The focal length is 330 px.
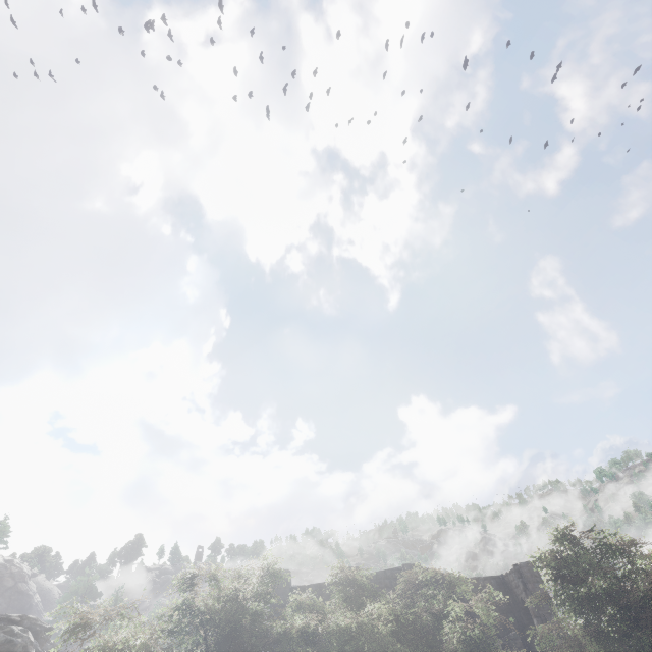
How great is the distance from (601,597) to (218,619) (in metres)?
16.7

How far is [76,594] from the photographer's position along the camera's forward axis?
4888 centimetres

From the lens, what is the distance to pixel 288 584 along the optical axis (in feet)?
74.1

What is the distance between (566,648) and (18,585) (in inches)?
2847

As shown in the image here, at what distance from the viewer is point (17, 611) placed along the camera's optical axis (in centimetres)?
4881

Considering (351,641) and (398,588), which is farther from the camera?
(398,588)

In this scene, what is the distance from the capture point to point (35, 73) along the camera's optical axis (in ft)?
219

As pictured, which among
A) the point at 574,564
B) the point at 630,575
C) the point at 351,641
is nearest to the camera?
the point at 351,641

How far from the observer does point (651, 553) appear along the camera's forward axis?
17.3 meters

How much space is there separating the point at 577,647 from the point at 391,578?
1256 cm

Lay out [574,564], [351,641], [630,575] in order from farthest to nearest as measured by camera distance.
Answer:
[574,564] → [630,575] → [351,641]

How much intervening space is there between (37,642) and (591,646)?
27432 mm

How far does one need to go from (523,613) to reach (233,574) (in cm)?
2607

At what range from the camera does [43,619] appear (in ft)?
166

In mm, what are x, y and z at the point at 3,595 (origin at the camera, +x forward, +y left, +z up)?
(47312, 46795, -39107)

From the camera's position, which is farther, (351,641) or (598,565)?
(598,565)

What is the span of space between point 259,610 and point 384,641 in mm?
5189

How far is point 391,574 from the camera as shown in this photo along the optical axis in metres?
22.9

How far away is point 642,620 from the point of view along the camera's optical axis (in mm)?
12688

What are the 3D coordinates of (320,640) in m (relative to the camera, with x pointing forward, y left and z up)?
(12.82, 0.22, -12.36)

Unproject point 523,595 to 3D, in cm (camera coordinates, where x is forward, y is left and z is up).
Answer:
(2670, -1615, -2207)

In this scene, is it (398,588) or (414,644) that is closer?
(414,644)

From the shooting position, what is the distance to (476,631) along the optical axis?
489 inches
